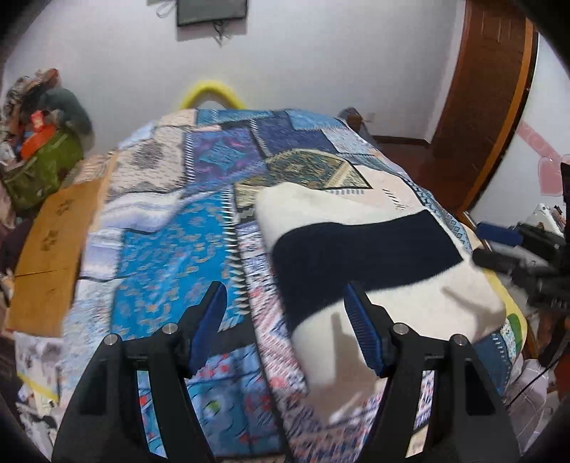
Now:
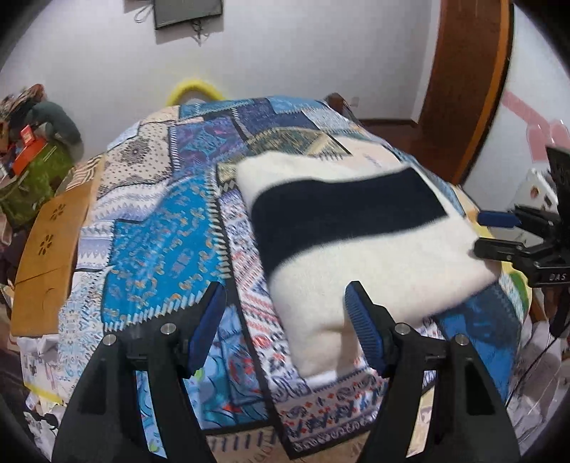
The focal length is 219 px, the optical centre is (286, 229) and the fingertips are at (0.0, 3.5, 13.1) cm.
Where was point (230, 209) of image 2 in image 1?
[248, 241]
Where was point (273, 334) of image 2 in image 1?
[290, 376]
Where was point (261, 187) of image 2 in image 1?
[282, 226]
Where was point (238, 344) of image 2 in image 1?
[256, 382]
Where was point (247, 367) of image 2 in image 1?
[263, 405]
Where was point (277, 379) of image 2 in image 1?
[292, 417]
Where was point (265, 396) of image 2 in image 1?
[280, 431]
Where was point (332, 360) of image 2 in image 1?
[343, 402]
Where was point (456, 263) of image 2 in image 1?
[464, 313]
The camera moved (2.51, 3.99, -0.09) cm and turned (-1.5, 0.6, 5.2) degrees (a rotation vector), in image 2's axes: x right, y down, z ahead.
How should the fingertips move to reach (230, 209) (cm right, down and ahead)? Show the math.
Match in image 1: (248, 241)
Lens distortion: small
Corrected for the turn = (248, 241) rotated by (1.5, -0.6, -5.2) degrees = (247, 239)
Parallax in y = 239 - 209 = 30 px
Pixels from centre = 239 - 229 = 10 px
Depth = (focal length * move down - pixels from centre * move ahead) / parallax = (219 * 3.99 - 10 * (-0.09)) / 30 = (873.81 - (-0.9)) / 30 = 874.71 / 30 = 29.2 cm
Right of the camera = (x - centre x) * depth / focal length = (230 - 286) * 29.2 / 219 = -7.5 cm
Down from the camera = (y - centre y) * depth / focal length = (209 - 229) * 29.2 / 219 = -2.7 cm
Offset = (right, down, depth) - fingertips = (-7.5, -2.7, 29.2) - (0.0, 3.5, 13.1) = (-7.5, -6.2, 16.1) cm
If I closed now, would that point be between the fingertips? no
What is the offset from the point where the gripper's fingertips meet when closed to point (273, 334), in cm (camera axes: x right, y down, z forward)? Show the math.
Match in image 1: (290, 376)
Lens distortion: too large to triangulate
Estimated depth ~ 17.1 cm
Right of the camera ~ -1.1 cm
Down from the camera ~ 9.0 cm
Offset = (right, down, depth) - fingertips = (-1.1, 9.0, 17.1) - (0.0, 3.5, 13.1) = (-1.1, 5.5, 4.0) cm
If I closed now, would that point be between the fingertips? no
